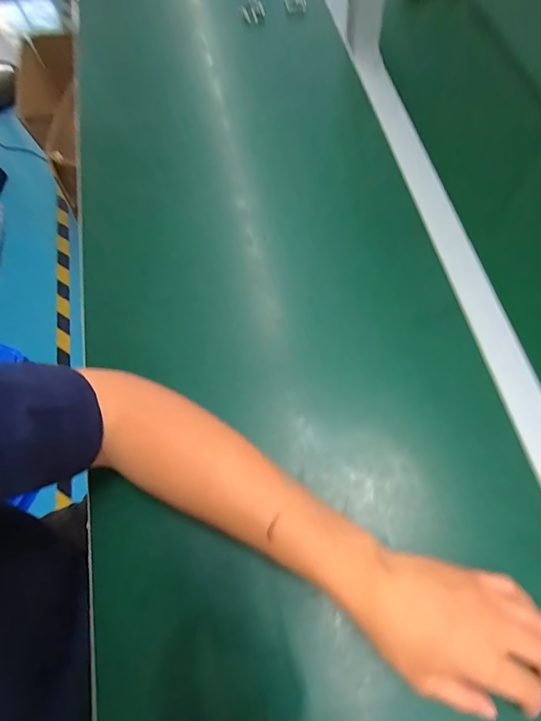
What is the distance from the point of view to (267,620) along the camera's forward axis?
259mm

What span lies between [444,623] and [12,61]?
224.8 cm

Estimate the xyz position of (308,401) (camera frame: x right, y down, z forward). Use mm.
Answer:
(99, 112, 797)

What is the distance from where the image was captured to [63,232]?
1.433 meters

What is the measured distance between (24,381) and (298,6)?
842mm

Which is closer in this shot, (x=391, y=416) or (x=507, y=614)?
(x=507, y=614)

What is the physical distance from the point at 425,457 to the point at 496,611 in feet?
1.529

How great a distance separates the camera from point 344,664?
229mm

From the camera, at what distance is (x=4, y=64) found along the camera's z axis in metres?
1.740

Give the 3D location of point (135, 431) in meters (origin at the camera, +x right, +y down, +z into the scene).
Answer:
(-0.093, 0.058, 0.262)

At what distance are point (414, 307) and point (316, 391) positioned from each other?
308 mm

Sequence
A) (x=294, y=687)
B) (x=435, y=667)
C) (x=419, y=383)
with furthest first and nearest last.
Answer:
1. (x=419, y=383)
2. (x=294, y=687)
3. (x=435, y=667)

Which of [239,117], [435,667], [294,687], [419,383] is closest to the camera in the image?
[435,667]

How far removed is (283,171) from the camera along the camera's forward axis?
37.45 inches

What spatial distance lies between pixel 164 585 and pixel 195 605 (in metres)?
0.031

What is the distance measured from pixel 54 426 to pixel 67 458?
27 mm

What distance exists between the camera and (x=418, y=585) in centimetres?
20.9

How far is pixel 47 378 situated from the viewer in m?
0.260

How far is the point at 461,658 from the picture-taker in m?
0.180

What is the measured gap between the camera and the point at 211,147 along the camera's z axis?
0.750 meters

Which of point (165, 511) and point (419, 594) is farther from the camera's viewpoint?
point (165, 511)

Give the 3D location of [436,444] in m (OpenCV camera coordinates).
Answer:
(0.330, 0.174, 0.622)

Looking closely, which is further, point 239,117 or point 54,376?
point 239,117
